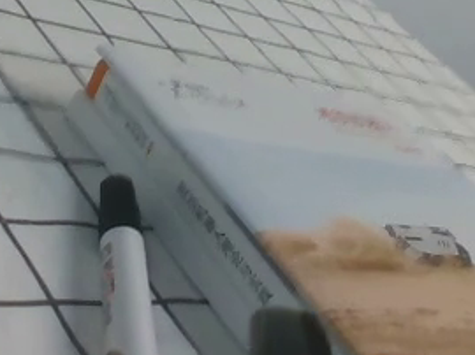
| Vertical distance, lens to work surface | 0.189 metres |
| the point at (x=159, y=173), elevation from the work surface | 0.018 metres |
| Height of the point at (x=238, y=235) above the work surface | 0.028 metres |
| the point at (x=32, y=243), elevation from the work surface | 0.000 metres |
